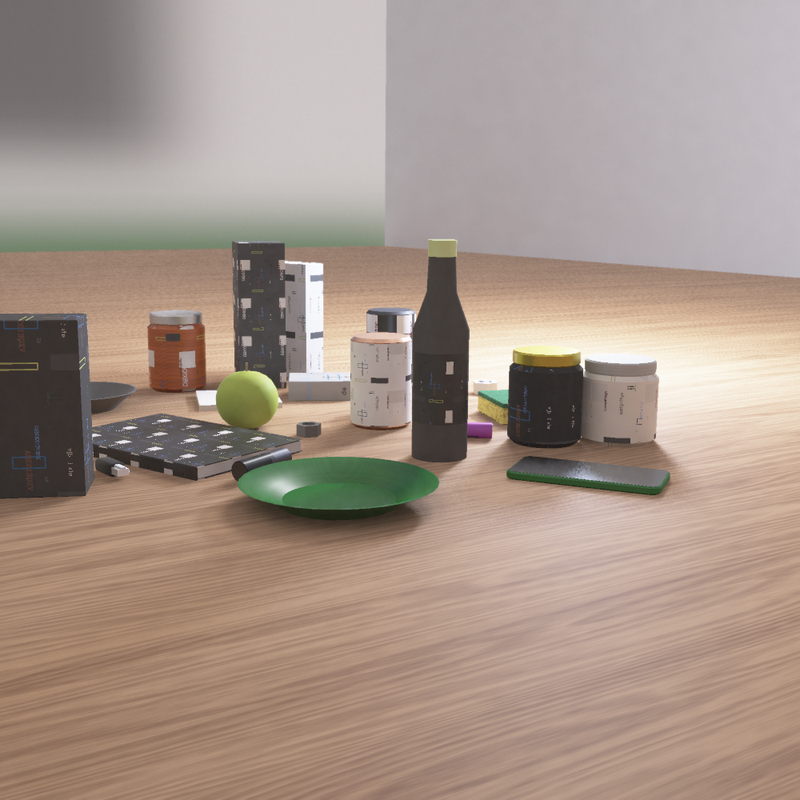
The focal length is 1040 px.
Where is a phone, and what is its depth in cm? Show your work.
Pixel: (590, 475)
Endpoints: (511, 467), (667, 483)
Apparent span = sqrt((667 - 511)**2 + (483 - 467)**2) = 157 px
Actual span ~ 15.3 cm
Depth = focal length * actual span / apparent span = 1040 * 15.3 / 157 = 101.4 cm
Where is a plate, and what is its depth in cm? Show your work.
Pixel: (338, 486)
Endpoints: (238, 488), (436, 488)
Apparent span = 436 - 238 = 198 px
Actual span ~ 17.5 cm
Depth = focal length * actual span / apparent span = 1040 * 17.5 / 198 = 91.9 cm
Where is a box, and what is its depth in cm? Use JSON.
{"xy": [319, 386], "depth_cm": 143.1}
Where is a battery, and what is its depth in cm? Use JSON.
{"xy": [259, 462], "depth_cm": 102.8}
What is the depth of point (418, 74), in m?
6.01
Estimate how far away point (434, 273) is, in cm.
108.1
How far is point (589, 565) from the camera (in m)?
0.79
